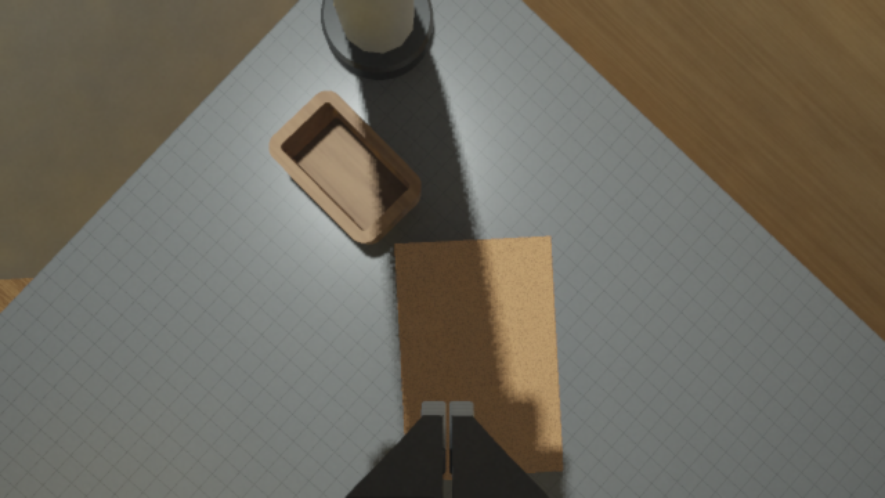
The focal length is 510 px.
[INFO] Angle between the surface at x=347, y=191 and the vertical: 90°
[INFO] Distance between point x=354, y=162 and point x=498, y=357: 7.5 in
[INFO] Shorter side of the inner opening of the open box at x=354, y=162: 1.9 in
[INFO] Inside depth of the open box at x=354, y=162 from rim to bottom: 1.7 in
